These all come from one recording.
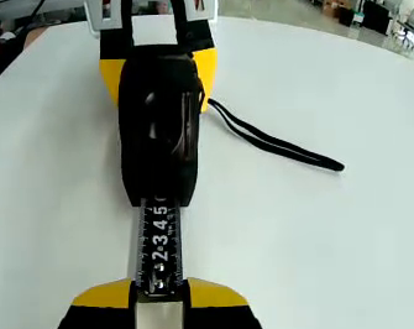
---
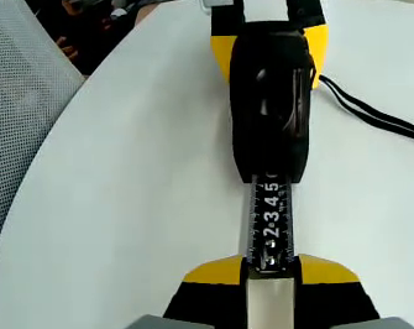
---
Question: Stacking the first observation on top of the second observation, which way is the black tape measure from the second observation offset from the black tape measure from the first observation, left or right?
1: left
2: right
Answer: 2

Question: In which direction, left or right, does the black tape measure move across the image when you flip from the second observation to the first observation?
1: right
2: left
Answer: 2

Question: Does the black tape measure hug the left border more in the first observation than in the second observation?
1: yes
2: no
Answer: 1

